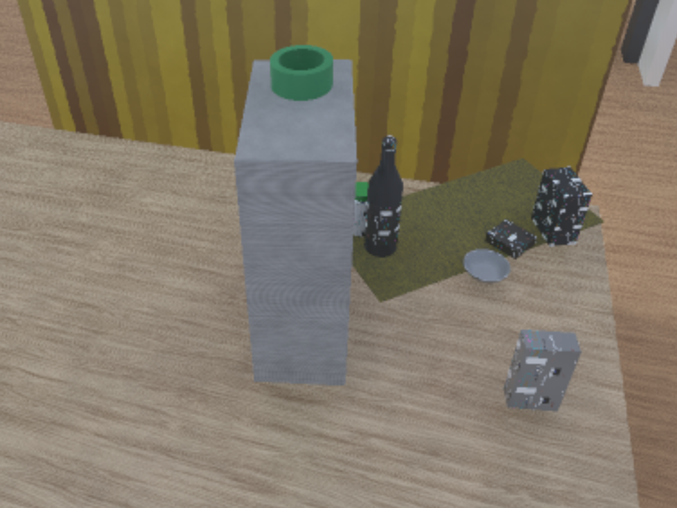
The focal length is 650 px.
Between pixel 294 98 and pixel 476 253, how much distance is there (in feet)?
2.190

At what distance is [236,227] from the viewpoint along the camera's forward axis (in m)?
1.610

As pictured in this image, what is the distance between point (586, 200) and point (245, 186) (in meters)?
0.870

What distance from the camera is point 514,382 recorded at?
123.8 cm

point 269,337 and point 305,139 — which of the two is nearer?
point 305,139

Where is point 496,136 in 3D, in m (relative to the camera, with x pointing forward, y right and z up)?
(2.032, 0.468, 0.358)

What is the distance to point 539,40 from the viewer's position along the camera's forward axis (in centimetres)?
180.4

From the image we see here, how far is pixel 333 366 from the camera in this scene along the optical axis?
125.8cm

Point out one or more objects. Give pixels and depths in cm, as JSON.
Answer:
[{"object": "bottle", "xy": [384, 204], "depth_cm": 144.2}, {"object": "box", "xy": [510, 238], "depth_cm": 157.2}, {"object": "bowl", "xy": [487, 265], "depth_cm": 154.0}]

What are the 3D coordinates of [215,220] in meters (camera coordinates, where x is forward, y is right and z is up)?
(1.627, -0.311, 0.083)

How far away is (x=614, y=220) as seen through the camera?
2613 mm

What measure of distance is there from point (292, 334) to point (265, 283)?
0.135m

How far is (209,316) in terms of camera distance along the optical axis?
4.611ft

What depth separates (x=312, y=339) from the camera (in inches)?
47.40

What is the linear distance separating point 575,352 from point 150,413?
0.753 metres

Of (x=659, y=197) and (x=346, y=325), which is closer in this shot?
(x=346, y=325)

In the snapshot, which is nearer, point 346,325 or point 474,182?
point 346,325

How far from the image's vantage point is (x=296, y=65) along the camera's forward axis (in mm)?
1100
